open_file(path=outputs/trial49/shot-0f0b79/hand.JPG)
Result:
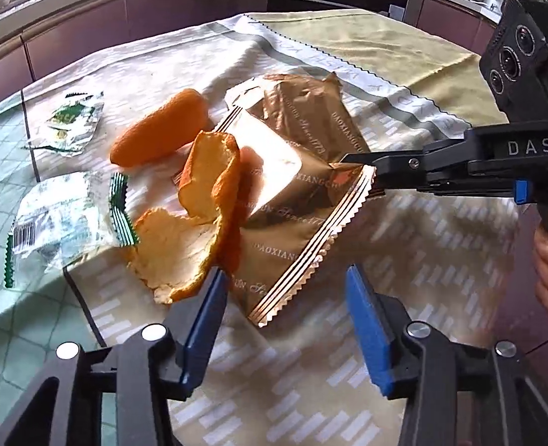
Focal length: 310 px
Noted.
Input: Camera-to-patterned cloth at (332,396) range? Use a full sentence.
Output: From the viewpoint of this photo, the patterned cloth at (332,396) is 11.0 cm away.
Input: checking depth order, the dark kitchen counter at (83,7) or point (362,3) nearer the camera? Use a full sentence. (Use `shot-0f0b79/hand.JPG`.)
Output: Of the dark kitchen counter at (83,7) and point (362,3), the shallower in depth is the dark kitchen counter at (83,7).
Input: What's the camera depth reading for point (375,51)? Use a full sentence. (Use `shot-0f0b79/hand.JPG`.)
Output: The estimated depth of point (375,51) from the camera is 36.4 cm.
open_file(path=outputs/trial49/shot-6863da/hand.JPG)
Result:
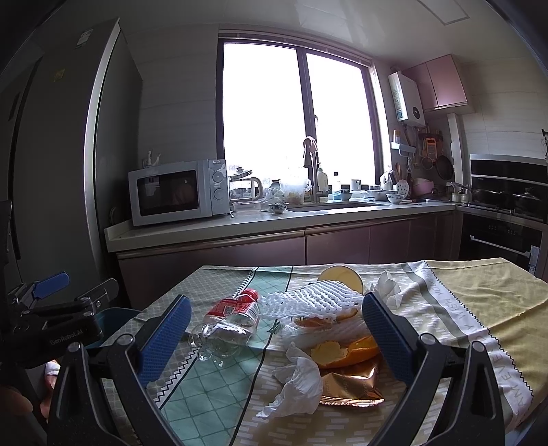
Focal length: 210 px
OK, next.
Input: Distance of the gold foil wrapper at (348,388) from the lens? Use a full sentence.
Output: In camera coordinates, the gold foil wrapper at (348,388) has a depth of 16.1 cm.
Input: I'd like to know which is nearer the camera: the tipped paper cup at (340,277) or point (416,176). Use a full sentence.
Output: In this photo, of the tipped paper cup at (340,277) and point (416,176), the one closer to the camera is the tipped paper cup at (340,277).
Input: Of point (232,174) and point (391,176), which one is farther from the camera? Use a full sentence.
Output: From the camera's viewpoint, the farther of point (391,176) and point (232,174) is point (391,176).
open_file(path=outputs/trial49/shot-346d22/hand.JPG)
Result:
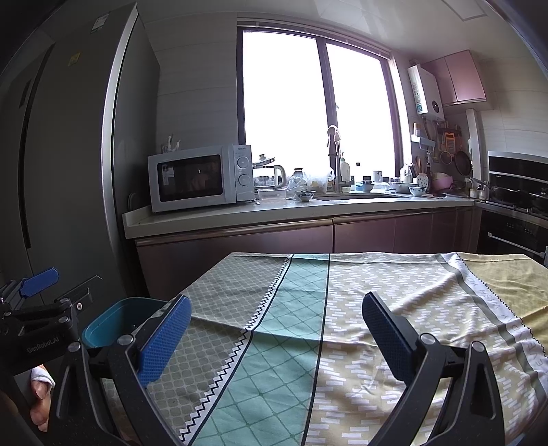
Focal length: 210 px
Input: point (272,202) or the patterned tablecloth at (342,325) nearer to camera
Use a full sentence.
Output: Point (272,202) and the patterned tablecloth at (342,325) differ in depth, and the closer of them is the patterned tablecloth at (342,325).
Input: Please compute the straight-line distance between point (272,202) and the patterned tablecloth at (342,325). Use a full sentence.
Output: The vector from point (272,202) to the patterned tablecloth at (342,325) has a length of 69.1 cm.
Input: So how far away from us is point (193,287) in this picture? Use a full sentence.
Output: The estimated depth of point (193,287) from the camera is 36.1 cm.
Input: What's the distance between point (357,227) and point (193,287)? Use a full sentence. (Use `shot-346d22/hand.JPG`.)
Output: The actual distance between point (357,227) and point (193,287) is close to 66.5 cm.
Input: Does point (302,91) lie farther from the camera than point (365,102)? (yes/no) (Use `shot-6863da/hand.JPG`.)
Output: no
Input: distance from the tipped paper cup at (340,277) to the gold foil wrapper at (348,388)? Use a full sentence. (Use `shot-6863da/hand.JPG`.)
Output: From the tipped paper cup at (340,277) to the gold foil wrapper at (348,388) it is 15.8 cm.
